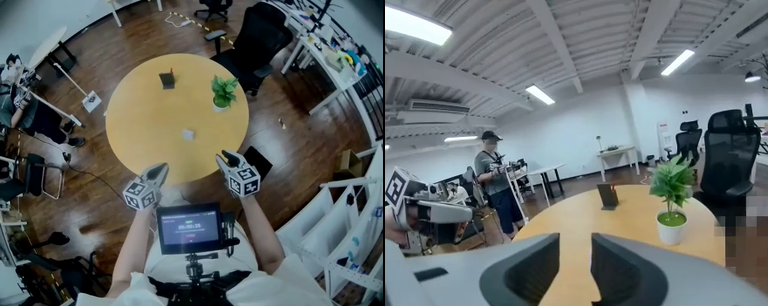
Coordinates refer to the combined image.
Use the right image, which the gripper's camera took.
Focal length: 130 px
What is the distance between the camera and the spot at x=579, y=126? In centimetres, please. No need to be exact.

429

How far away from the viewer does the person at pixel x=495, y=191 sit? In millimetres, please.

1452

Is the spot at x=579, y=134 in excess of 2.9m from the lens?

Yes

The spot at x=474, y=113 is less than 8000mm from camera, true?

Yes

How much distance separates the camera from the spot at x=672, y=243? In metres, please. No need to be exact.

0.33

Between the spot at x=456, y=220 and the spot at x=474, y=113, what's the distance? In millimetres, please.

4828

